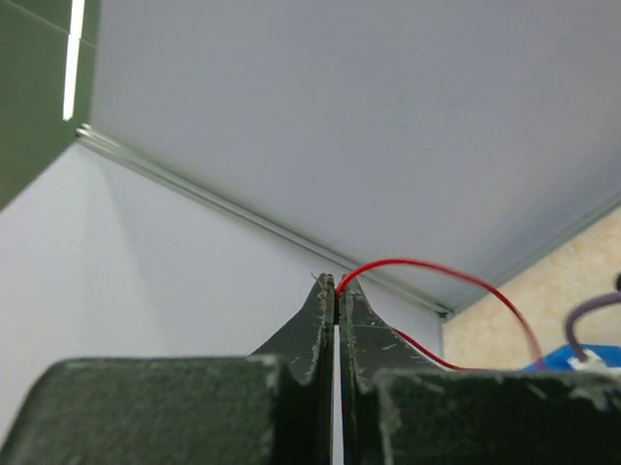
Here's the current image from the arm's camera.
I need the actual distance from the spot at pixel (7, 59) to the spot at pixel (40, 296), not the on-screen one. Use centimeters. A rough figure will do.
approximately 235 cm
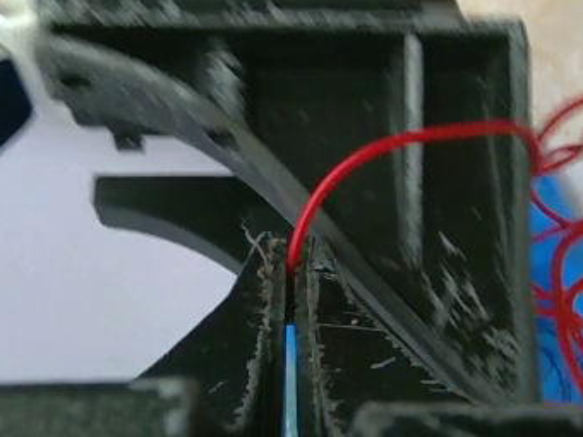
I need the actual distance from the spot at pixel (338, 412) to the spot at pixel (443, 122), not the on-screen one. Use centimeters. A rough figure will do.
approximately 10 cm
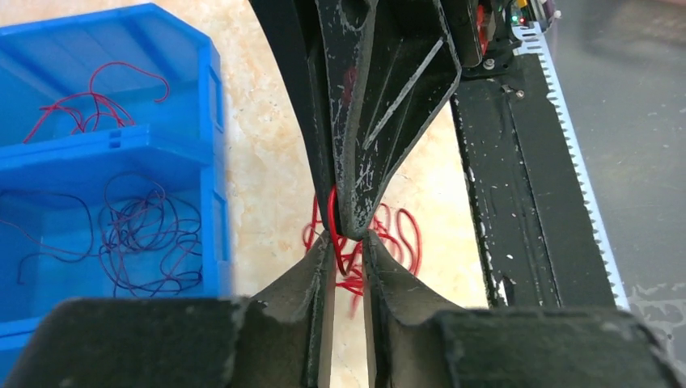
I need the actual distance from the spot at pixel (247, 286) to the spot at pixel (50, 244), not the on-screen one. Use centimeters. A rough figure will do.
approximately 24 cm
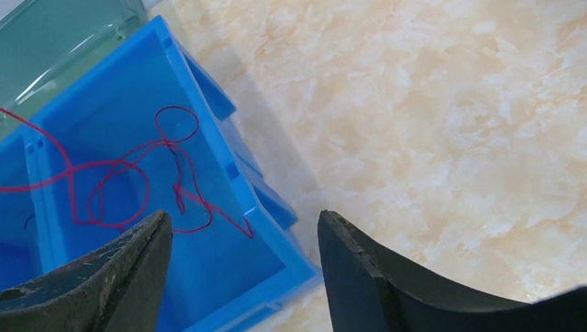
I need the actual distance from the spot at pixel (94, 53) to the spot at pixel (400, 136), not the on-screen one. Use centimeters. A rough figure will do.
approximately 43 cm
